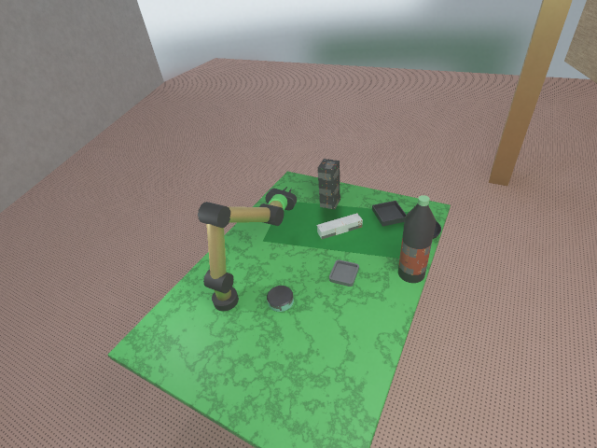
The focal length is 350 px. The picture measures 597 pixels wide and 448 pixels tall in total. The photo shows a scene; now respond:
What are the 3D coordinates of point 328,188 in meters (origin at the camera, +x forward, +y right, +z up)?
(1.423, 0.123, 0.146)

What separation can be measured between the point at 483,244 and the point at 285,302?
177.0 centimetres

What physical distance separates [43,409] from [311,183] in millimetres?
1735

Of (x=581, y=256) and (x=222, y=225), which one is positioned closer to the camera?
(x=222, y=225)

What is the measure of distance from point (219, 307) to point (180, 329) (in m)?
0.135

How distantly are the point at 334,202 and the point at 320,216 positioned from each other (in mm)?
82

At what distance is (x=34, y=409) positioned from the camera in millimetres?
1744

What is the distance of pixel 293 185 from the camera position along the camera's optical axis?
1657 mm

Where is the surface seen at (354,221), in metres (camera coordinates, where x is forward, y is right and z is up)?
(1.353, 0.215, 0.009)

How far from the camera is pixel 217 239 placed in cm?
100.9

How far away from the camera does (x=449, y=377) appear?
5.496 ft

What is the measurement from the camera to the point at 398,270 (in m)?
1.170

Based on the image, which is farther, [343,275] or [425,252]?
[343,275]

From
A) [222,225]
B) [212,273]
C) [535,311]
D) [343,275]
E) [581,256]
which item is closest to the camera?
[222,225]

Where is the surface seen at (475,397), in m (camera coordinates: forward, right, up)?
(1.597, 0.807, -0.790)

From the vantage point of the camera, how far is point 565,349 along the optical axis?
172.7cm

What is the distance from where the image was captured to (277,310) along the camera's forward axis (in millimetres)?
1101

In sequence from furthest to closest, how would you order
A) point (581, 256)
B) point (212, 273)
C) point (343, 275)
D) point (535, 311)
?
1. point (581, 256)
2. point (535, 311)
3. point (343, 275)
4. point (212, 273)

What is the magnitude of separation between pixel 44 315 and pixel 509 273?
2.896 metres

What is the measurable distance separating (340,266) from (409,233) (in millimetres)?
290

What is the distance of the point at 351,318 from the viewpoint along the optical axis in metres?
1.066

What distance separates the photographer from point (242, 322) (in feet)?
3.582
